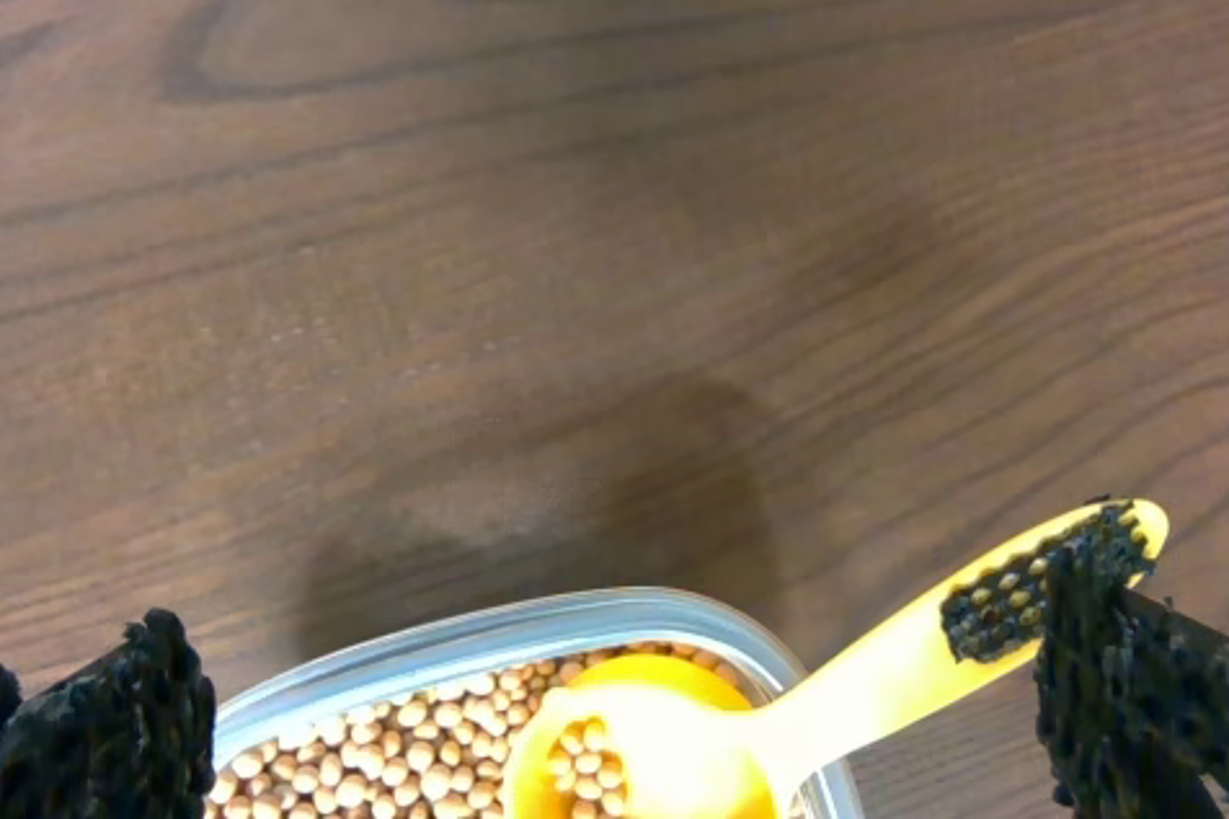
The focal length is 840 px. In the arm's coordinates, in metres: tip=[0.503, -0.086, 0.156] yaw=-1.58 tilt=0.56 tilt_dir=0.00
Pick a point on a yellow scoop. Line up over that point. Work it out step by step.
Yellow scoop: at (719, 755)
Going straight down, the gripper lands at: (598, 589)
Gap right in the image ≈ 0.026 m
Gap up in the image ≈ -0.035 m
Image right, in the arm's axes = (cos(yaw), sin(yaw)) = (cos(-1.58), sin(-1.58)) = (-0.009, -1.000)
Image up, in the arm's axes = (-sin(yaw), cos(yaw)) = (1.000, -0.009)
Move = gap right × image right + gap up × image up = 0.026 × (-0.009, -1.000) + (-0.035) × (1.000, -0.009) = (-0.035, -0.026) m
Goal = tip + move = (0.503, -0.086) + (-0.035, -0.026) = (0.468, -0.112) m
Distance to move = √((-0.035)² + (-0.026)²) = 0.044 m
Already lined up (within 0.02 m)? 0.044 ≥ 0.02, so no
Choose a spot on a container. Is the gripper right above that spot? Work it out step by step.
Container: at (553, 626)
Going straight down, the gripper lands at: (598, 589)
Gap right in the image ≈ -0.010 m
Gap up in the image ≈ -0.008 m
Image right, in the arm's axes = (cos(yaw), sin(yaw)) = (cos(-1.58), sin(-1.58)) = (-0.009, -1.000)
Image up, in the arm's axes = (-sin(yaw), cos(yaw)) = (1.000, -0.009)
Move = gap right × image right + gap up × image up = -0.010 × (-0.009, -1.000) + (-0.008) × (1.000, -0.009) = (-0.008, 0.010) m
Goal = tip + move = (0.503, -0.086) + (-0.008, 0.010) = (0.495, -0.076) m
Distance to move = √((-0.008)² + 0.010²) = 0.013 m
Lined up (within 0.02 m)? 0.013 < 0.02, so yes
